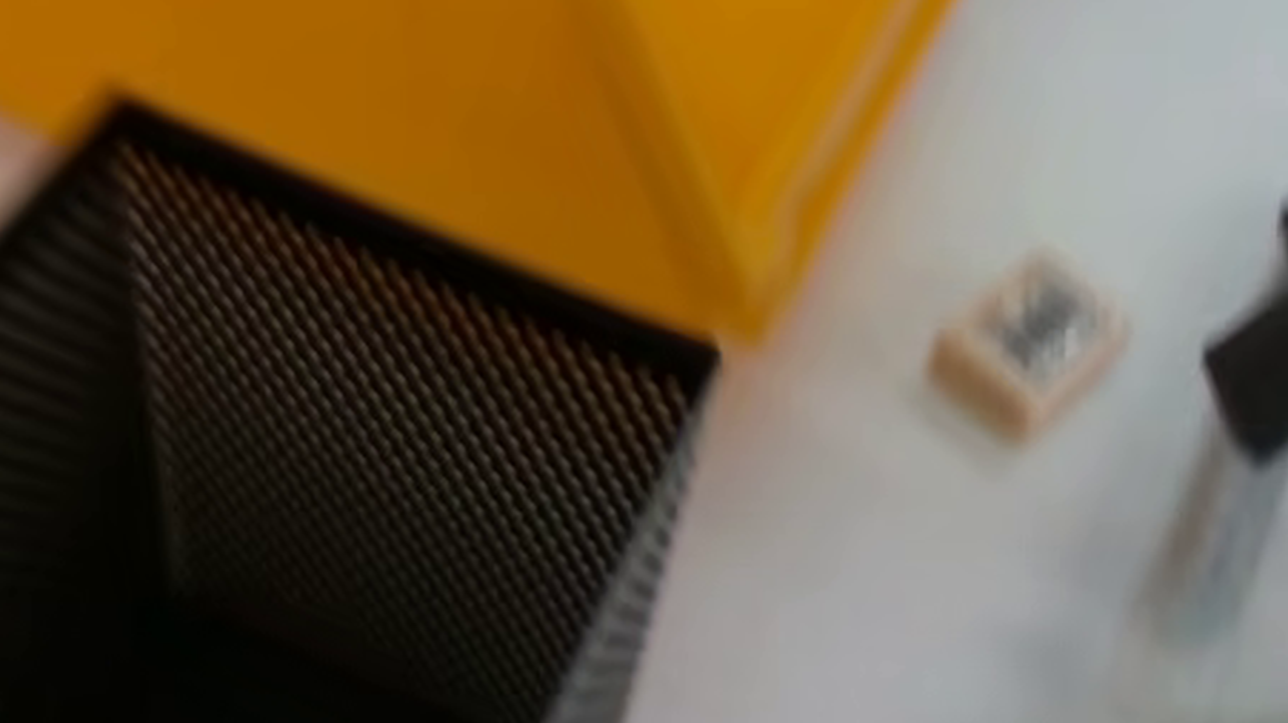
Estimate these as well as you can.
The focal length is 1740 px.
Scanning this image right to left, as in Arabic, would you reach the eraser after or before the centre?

before

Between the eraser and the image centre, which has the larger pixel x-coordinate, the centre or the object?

the object

